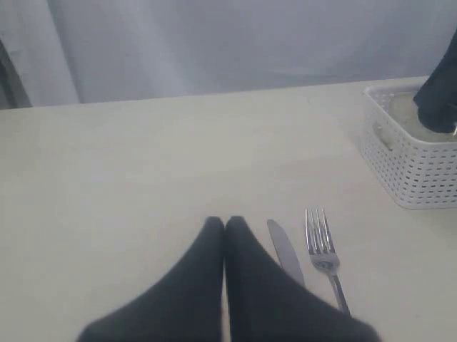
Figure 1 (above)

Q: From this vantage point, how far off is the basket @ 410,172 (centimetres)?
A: Approximately 37.0 cm.
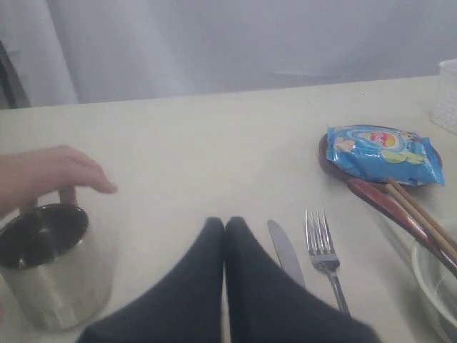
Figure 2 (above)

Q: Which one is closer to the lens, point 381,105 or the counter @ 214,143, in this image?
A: the counter @ 214,143
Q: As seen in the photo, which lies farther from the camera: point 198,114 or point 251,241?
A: Point 198,114 is further away.
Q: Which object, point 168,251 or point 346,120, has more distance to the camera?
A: Point 346,120, by depth.
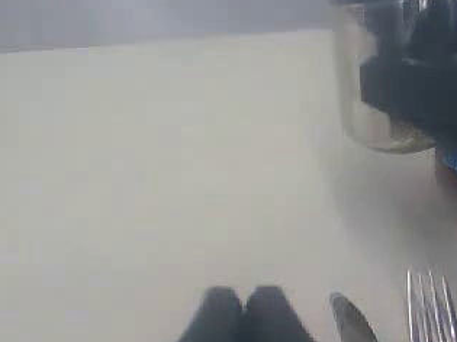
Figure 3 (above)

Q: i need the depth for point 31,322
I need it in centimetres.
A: Depth: 38.6 cm.
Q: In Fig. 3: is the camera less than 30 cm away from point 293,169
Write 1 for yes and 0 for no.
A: 0
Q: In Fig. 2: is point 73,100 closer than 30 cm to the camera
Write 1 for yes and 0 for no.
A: 0
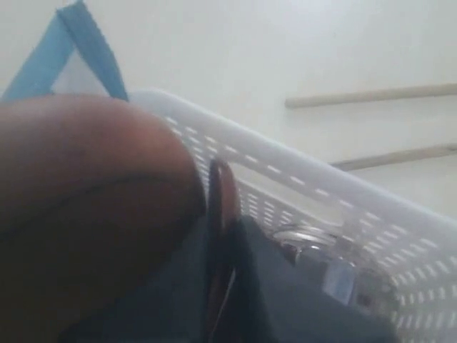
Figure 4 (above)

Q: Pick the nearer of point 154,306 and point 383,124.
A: Point 154,306 is the nearer one.
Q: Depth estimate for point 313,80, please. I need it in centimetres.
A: 26.5 cm or so.
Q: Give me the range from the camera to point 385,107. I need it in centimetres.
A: 24.8 cm, roughly.
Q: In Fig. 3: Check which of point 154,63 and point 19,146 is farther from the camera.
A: I'd go with point 154,63.
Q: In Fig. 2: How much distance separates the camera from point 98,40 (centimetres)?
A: It's roughly 73.0 cm from the lens.
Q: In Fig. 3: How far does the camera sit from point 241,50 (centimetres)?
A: Maybe 67.6 cm.
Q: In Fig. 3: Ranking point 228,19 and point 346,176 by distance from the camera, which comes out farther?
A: Point 228,19, it's more distant.
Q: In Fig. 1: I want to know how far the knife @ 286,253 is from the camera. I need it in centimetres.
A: The depth is 34.7 cm.
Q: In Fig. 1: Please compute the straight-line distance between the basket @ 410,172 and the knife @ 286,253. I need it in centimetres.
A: My estimate is 15.7 cm.
